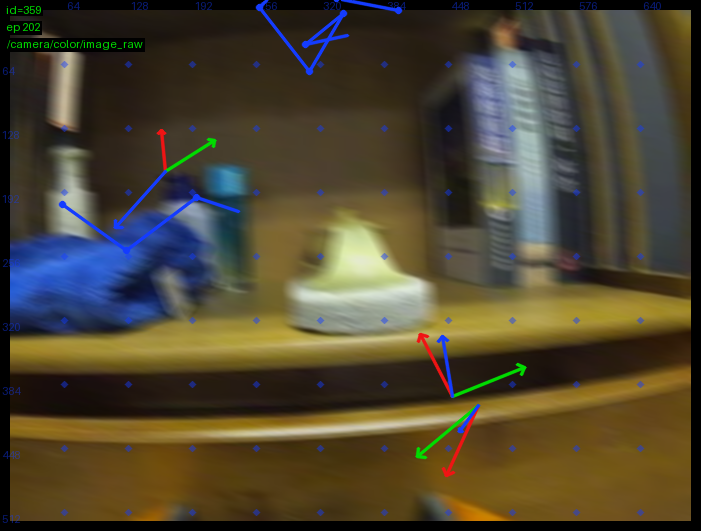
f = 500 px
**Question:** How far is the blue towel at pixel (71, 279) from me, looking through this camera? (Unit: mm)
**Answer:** 266 millimeters

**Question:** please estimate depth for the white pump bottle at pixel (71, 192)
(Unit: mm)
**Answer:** 484 millimeters

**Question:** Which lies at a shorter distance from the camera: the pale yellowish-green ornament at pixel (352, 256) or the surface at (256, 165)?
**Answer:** The pale yellowish-green ornament at pixel (352, 256)

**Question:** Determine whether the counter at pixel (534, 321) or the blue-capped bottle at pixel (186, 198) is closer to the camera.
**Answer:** The counter

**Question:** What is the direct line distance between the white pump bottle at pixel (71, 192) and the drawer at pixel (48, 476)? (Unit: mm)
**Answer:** 451 millimeters

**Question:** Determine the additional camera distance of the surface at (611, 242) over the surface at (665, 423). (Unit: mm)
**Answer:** 269 millimeters

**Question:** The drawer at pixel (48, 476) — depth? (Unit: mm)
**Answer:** 125 millimeters

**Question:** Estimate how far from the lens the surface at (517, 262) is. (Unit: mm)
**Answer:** 447 millimeters

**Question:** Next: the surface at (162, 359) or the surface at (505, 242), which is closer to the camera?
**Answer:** The surface at (162, 359)

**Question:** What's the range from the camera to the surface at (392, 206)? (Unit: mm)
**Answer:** 633 millimeters

